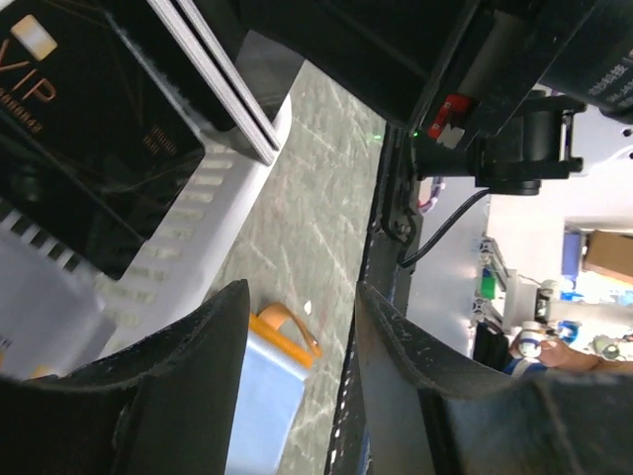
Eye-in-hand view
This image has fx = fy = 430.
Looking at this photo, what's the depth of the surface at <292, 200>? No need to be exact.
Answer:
28 cm
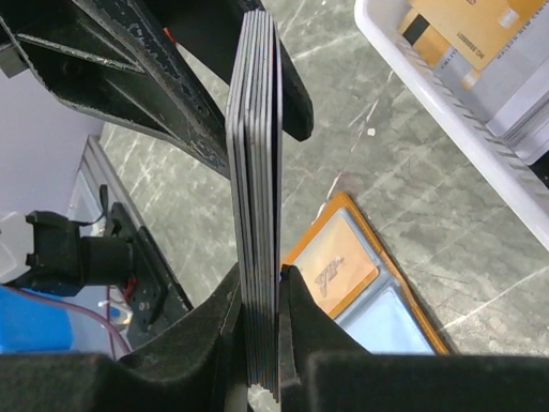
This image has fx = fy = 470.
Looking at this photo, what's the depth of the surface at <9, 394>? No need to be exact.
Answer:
3 cm
